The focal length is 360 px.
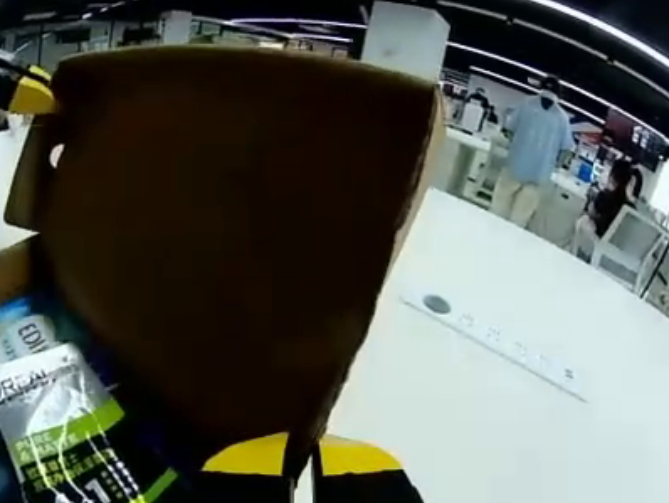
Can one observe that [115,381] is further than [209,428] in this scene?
Yes

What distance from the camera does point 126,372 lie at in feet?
0.606

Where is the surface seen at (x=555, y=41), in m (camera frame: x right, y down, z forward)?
(3.329, -3.153, 3.804)

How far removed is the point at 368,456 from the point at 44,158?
0.321m

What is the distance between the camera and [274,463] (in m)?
0.085

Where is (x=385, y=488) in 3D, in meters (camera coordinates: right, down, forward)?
(0.014, 0.059, 0.074)

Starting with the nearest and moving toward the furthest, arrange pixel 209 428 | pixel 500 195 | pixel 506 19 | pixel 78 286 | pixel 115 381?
pixel 209 428 < pixel 115 381 < pixel 78 286 < pixel 500 195 < pixel 506 19

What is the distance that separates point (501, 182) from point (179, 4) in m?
6.110

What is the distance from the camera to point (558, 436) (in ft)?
0.922

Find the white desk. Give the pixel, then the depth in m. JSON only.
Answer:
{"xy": [518, 438], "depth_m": 0.275}

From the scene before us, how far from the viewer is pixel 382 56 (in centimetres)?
502.8

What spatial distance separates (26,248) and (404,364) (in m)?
0.381

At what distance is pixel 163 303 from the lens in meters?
0.164

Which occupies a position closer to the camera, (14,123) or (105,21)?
(14,123)

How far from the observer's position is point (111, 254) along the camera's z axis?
184mm

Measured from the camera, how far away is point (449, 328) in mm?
409

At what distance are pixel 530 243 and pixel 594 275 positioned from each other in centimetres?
20.8

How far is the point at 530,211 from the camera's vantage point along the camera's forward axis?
2.394 meters
